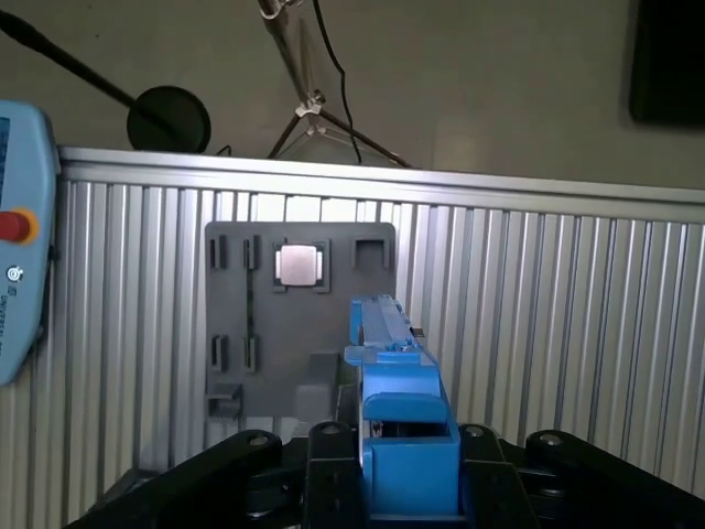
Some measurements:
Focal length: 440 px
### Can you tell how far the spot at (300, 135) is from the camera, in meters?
~1.215 meters.

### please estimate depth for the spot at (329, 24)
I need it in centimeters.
~125.9 centimeters.

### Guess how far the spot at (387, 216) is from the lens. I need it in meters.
~0.477 meters.

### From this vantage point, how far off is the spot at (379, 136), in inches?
~49.9 inches.

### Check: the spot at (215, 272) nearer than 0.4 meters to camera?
Nope.

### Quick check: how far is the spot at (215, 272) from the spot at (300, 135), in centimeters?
~83.5 centimeters.

